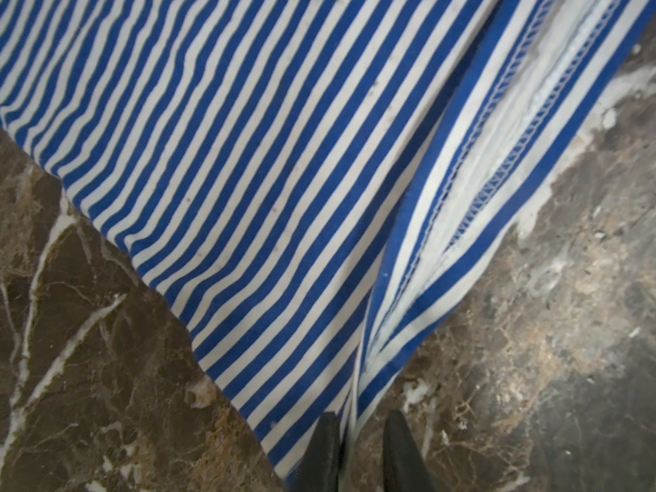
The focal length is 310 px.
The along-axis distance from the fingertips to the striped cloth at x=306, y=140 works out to 6.2 cm.
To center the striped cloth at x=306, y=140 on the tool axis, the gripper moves 2.1 cm to the left and 7.1 cm up.
